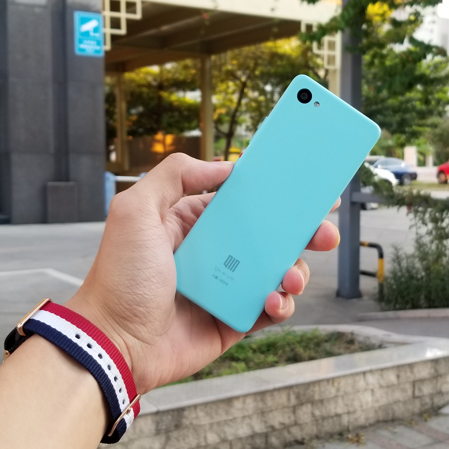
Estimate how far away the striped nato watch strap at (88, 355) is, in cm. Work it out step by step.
Endpoints: (28, 316), (134, 418)
Physical size ≈ 7.3 cm
Apparent size = sqrt((134 - 28)^2 + (418 - 316)^2) = 147 px
Focal length ≈ 450 px
Distance = focal length * physical size / apparent size = 450 * 7.3 / 147 = 22.3 cm
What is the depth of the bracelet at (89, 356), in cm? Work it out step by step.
Endpoints: (28, 317), (134, 419)
Physical size ≈ 7.2 cm
Apparent size = sqrt((134 - 28)^2 + (419 - 317)^2) = 147 px
Distance = focal length * physical size / apparent size = 450 * 7.2 / 147 = 22.0 cm
